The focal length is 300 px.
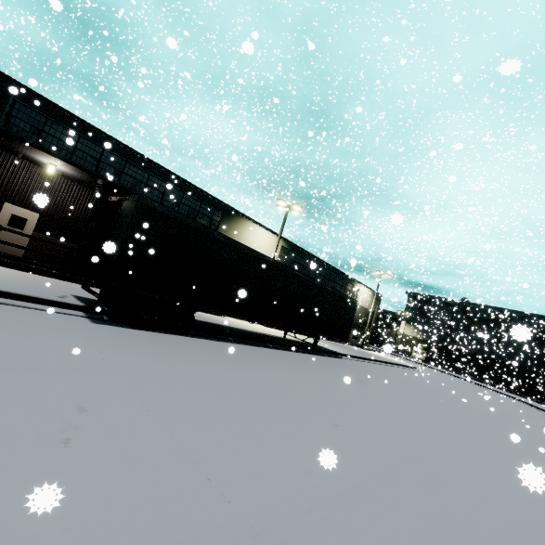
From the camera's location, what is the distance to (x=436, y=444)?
699 cm

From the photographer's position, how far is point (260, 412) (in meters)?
5.43

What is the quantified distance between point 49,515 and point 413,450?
616 cm

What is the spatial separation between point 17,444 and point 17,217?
17.5m

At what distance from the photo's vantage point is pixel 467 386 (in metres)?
32.1

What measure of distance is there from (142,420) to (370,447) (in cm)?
401

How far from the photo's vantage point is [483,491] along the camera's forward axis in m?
5.09

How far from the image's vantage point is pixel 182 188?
19.5 meters

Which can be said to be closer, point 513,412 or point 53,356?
point 53,356

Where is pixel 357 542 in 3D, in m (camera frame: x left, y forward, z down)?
(-0.81, 2.88, 2.58)

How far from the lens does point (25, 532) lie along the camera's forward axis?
1.97 metres

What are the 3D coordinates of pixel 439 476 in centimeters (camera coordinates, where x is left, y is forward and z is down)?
(-283, 511, 346)

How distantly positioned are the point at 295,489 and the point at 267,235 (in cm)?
2289

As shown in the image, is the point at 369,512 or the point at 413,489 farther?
the point at 413,489

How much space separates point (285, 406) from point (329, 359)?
36.3 ft

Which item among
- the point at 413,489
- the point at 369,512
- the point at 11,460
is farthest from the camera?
the point at 413,489

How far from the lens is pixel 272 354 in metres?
12.5

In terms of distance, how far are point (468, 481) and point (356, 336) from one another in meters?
35.8

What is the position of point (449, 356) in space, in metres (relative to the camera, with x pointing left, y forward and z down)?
(-39.74, 67.49, 18.97)

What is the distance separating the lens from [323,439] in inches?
201

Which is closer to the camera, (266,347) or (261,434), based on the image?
(261,434)

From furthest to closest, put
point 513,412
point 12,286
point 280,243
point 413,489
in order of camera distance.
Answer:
1. point 280,243
2. point 513,412
3. point 12,286
4. point 413,489

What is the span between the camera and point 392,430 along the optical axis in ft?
22.8
